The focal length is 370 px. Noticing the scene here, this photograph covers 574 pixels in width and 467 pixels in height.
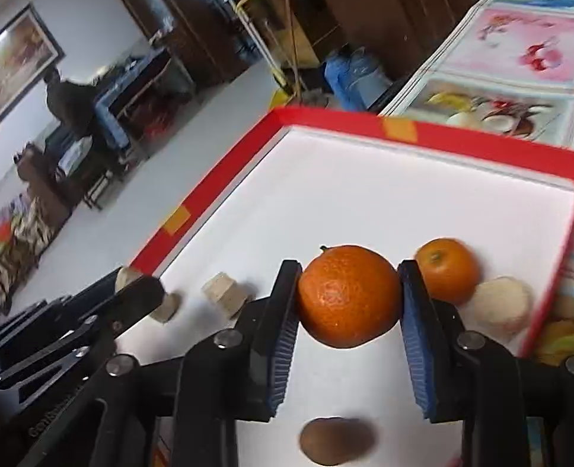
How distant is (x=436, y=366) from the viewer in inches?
2.85

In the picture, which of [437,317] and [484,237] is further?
[484,237]

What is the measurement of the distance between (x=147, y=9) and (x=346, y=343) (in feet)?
16.649

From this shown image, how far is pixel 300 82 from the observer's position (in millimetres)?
2069

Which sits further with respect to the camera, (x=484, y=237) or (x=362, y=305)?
(x=484, y=237)

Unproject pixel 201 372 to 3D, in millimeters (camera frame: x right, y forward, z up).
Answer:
(-18, 71, -29)

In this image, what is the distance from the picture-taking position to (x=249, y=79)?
3.238 meters

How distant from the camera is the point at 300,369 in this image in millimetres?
182

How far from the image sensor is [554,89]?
204mm

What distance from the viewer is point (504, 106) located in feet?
0.736

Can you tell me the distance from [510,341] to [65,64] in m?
5.349

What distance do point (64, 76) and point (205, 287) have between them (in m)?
5.170

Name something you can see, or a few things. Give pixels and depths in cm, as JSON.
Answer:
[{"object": "pale round fruit", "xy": [500, 305], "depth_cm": 13.4}, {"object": "kiwi", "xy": [336, 441], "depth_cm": 13.3}, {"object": "red-rimmed white tray", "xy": [469, 139], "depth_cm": 18.7}]

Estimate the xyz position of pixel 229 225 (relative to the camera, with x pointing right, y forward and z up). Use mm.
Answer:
(-46, 289, 5)

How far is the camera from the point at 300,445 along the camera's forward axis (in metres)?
0.138

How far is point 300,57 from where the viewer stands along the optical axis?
2.007 metres

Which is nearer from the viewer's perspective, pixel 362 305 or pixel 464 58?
pixel 362 305

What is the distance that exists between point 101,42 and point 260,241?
5182 mm
